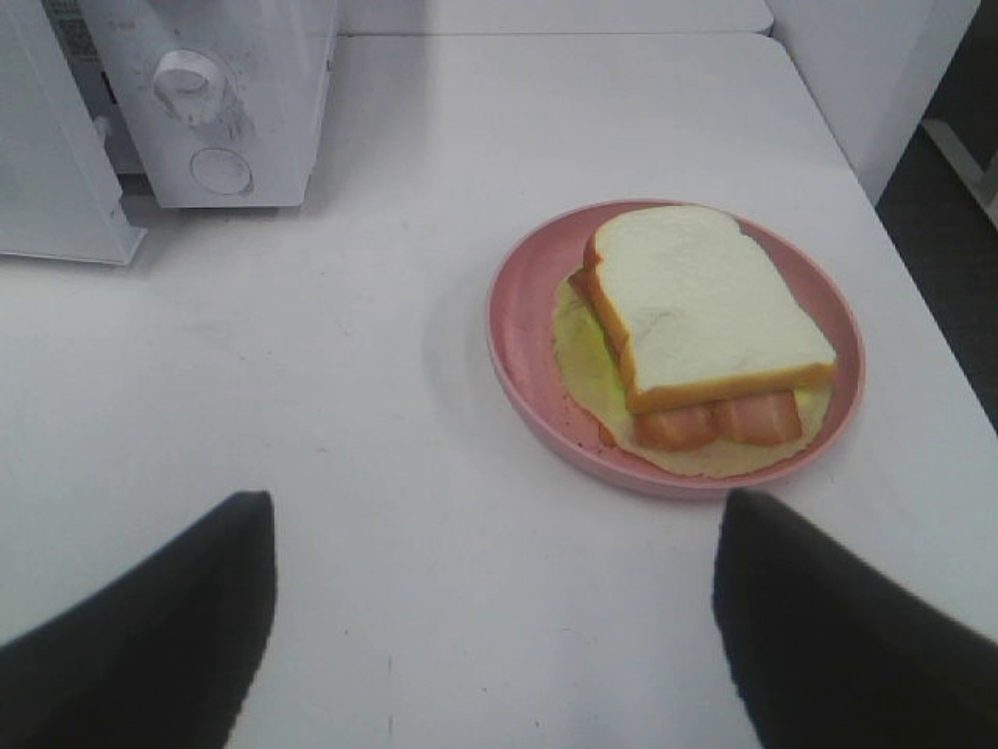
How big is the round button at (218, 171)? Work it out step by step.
Physical span ~ 3.6 cm
Opposite edges: (191, 171), (250, 171)
Apparent span = 250 - 191 = 59 px
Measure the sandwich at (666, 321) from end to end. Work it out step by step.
Physical span ~ 16.0 cm
Opposite edges: (599, 227), (768, 464)
Apparent span = sqrt((768 - 599)**2 + (464 - 227)**2) = 291 px
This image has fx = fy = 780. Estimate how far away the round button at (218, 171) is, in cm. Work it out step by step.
Distance = focal length * physical span / apparent span = 780 * 3.6 / 59 = 47.6 cm
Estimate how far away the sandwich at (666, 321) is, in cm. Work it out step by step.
Distance = focal length * physical span / apparent span = 780 * 16.0 / 291 = 42.9 cm
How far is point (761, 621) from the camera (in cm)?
10.5
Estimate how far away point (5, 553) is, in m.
0.373
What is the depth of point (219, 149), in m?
0.471
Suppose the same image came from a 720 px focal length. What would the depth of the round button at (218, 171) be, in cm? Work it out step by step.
Distance = focal length * physical span / apparent span = 720 * 3.6 / 59 = 43.9 cm
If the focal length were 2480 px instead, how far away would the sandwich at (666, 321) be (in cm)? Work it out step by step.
Distance = focal length * physical span / apparent span = 2480 * 16.0 / 291 = 136.4 cm
